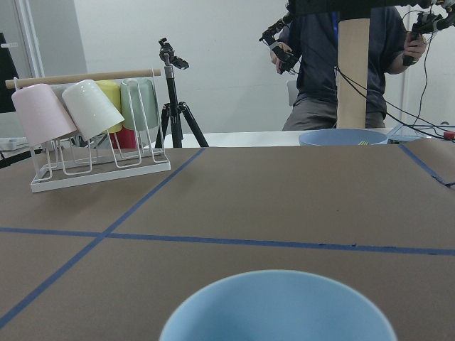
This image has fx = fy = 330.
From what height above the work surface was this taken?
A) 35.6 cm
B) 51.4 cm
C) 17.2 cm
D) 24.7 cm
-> C) 17.2 cm
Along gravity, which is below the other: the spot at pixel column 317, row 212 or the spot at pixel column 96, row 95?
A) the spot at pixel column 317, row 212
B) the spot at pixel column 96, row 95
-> A) the spot at pixel column 317, row 212
